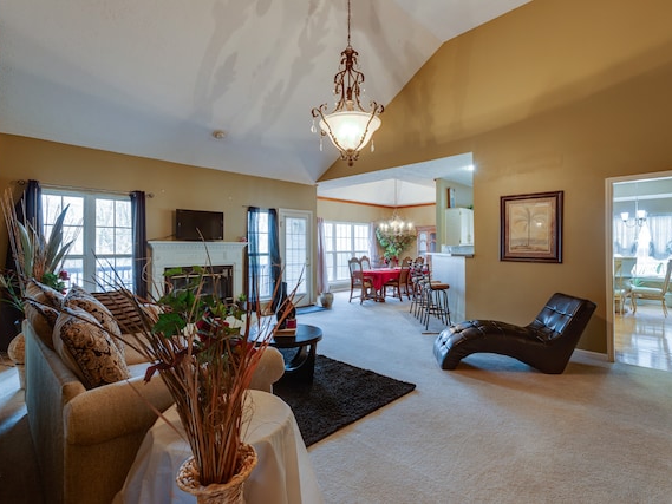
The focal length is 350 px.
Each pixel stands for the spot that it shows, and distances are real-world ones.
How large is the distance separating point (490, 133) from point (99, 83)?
4804 mm

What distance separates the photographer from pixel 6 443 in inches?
96.3

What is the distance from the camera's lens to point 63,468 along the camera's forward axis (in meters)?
1.44

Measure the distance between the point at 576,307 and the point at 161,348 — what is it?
381 centimetres

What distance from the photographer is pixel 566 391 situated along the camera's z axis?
3089 millimetres

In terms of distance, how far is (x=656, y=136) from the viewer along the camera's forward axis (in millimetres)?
3488

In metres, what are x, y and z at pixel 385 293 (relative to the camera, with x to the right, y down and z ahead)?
(1.25, 1.04, 8.71)

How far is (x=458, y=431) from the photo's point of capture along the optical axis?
8.10 ft

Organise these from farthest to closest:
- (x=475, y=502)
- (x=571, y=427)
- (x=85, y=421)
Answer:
1. (x=571, y=427)
2. (x=475, y=502)
3. (x=85, y=421)

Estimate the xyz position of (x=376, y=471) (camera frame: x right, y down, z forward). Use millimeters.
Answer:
(241, 1314, 2074)

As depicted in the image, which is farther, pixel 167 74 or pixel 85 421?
pixel 167 74

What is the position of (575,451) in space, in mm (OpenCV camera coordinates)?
(1552, 1292, 2205)

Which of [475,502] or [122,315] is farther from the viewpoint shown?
[122,315]

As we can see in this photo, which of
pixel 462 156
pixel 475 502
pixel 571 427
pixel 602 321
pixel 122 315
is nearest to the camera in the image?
pixel 475 502

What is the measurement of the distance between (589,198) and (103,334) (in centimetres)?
470

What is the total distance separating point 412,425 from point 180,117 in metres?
4.72

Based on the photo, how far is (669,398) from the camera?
289 centimetres

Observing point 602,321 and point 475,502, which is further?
point 602,321

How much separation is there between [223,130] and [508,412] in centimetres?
506

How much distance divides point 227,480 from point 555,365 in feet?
11.6

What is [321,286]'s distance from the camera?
888 cm

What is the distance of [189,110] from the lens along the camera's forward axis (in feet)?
15.6

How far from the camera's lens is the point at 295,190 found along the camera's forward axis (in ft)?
24.0
